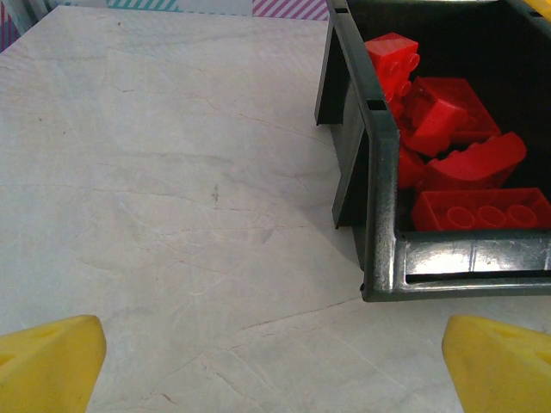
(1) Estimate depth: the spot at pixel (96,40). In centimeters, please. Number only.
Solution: 32.3
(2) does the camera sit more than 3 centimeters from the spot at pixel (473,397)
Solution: Yes
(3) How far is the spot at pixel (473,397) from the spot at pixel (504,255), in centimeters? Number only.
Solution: 7.7
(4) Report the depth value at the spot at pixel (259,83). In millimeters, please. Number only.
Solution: 282
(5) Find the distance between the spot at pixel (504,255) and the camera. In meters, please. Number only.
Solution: 0.136
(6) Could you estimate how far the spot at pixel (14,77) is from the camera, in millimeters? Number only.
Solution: 278
